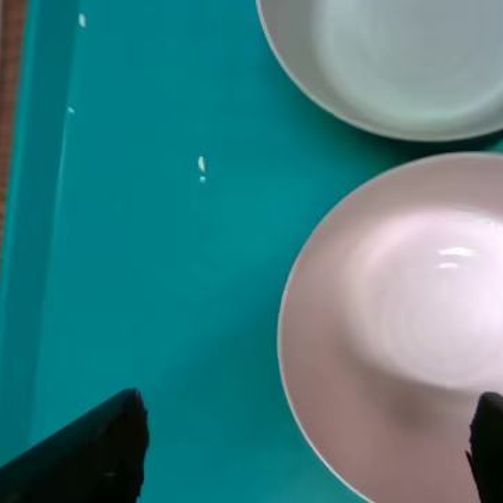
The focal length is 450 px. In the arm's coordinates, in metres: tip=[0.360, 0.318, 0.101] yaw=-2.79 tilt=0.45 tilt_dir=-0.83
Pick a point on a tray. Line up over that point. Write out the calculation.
Tray: at (144, 280)
Spot straight below the gripper: (345, 338)
Error right in the picture ≈ -0.098 m
Error up in the picture ≈ 0.019 m
Picture right, in the arm's axes = (cos(yaw), sin(yaw)) = (cos(-2.79), sin(-2.79)) = (-0.939, -0.344)
Picture up, in the arm's axes = (-sin(yaw), cos(yaw)) = (0.344, -0.939)
Move = error right × picture right + error up × picture up = -0.098 × (-0.939, -0.344) + 0.019 × (0.344, -0.939) = (0.099, 0.016) m
Goal = tip + move = (0.360, 0.318) + (0.099, 0.016) = (0.459, 0.334) m
Length of the move = √(0.099² + 0.016²) = 0.100 m
Lined up before moving (within 0.02 m)? 0.100 ≥ 0.02, so no
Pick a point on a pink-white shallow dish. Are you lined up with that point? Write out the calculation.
Pink-white shallow dish: at (478, 322)
Spot straight below the gripper: (345, 338)
Error right in the picture ≈ 0.051 m
Error up in the picture ≈ 0.006 m
Picture right, in the arm's axes = (cos(yaw), sin(yaw)) = (cos(-2.79), sin(-2.79)) = (-0.939, -0.344)
Picture up, in the arm's axes = (-sin(yaw), cos(yaw)) = (0.344, -0.939)
Move = error right × picture right + error up × picture up = 0.051 × (-0.939, -0.344) + 0.006 × (0.344, -0.939) = (-0.046, -0.023) m
Goal = tip + move = (0.360, 0.318) + (-0.046, -0.023) = (0.314, 0.295) m
Length of the move = √((-0.046)² + (-0.023)²) = 0.051 m
Lined up (within 0.02 m)? 0.051 ≥ 0.02, so no
